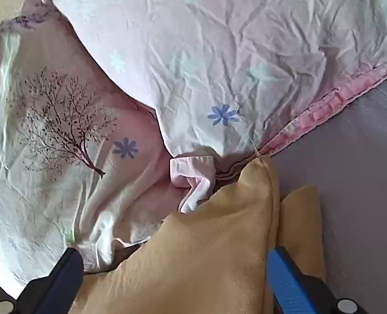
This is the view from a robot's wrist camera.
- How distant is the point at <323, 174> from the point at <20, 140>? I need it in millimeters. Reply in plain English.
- From the point at <20, 140> to the point at <323, 174> it is 318 mm.
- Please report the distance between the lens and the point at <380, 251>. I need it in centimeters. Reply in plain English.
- The point at <380, 251> has a depth from the camera of 12.5 cm.
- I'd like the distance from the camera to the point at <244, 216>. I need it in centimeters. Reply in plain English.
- The depth of the point at <244, 216> is 19.7 cm.
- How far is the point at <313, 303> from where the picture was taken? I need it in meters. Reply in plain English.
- In this image, the depth of the point at <313, 303> is roughly 0.075 m.
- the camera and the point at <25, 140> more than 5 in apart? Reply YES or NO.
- YES
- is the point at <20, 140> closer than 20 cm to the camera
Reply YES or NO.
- NO
